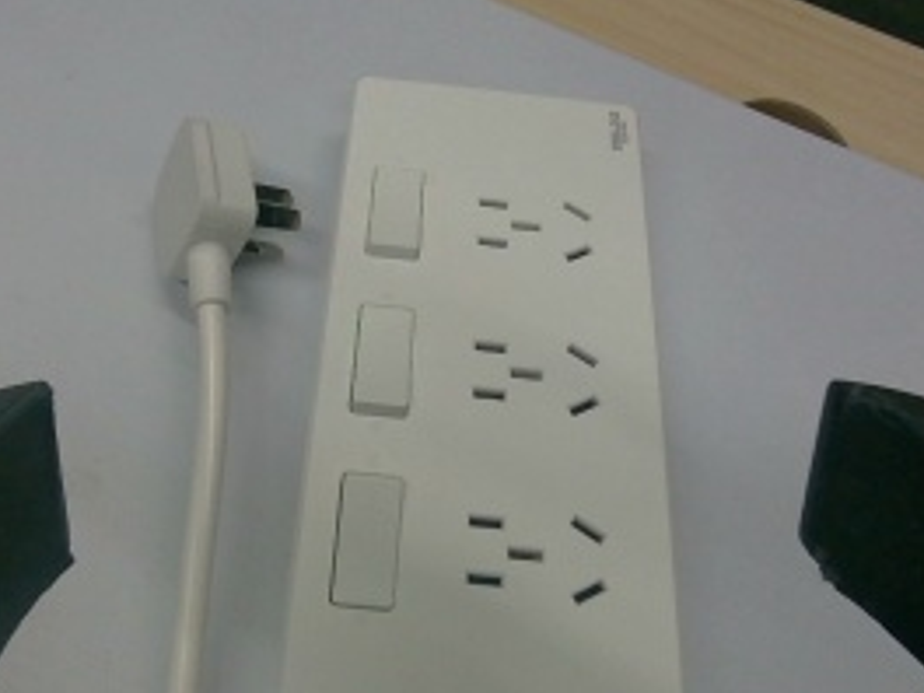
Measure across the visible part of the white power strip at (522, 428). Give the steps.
Actual span ≈ 8.3 cm
Endpoints: (313, 428), (663, 428)
Apparent span = 663 - 313 = 350 px
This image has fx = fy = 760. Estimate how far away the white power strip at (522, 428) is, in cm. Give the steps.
Distance = focal length · actual span / apparent span = 760 · 8.3 / 350 = 18.0 cm
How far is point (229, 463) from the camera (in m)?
0.199
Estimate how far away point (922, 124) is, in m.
0.270
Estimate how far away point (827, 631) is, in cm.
18.6
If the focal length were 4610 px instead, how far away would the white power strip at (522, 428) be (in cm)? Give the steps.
Distance = focal length · actual span / apparent span = 4610 · 8.3 / 350 = 109.3 cm
